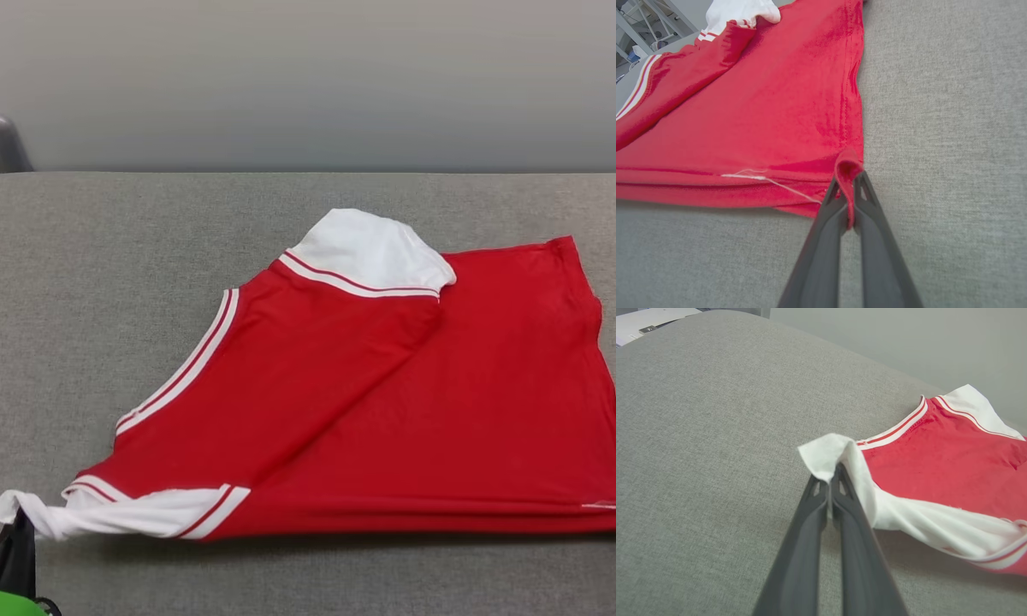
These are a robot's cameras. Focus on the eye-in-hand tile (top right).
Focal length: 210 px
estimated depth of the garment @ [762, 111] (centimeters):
19.1
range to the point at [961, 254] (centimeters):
9.5
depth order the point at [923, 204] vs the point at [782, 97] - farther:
point at [782, 97]
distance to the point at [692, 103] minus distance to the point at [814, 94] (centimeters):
7.4
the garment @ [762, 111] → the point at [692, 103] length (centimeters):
11.2
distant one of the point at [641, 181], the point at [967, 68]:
point at [641, 181]
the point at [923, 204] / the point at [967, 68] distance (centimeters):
9.8
